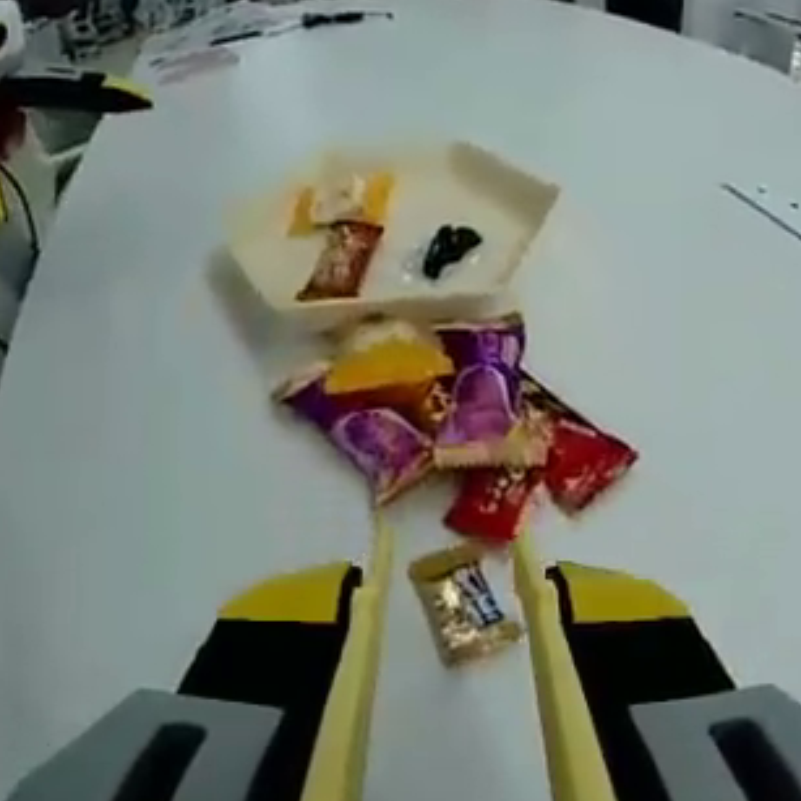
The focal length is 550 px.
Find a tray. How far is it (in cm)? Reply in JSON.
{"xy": [457, 183], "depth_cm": 40.7}
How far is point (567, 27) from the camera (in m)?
1.030
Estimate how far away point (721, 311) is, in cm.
30.7
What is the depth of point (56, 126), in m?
1.122
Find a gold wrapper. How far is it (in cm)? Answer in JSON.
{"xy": [470, 622], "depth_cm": 17.4}
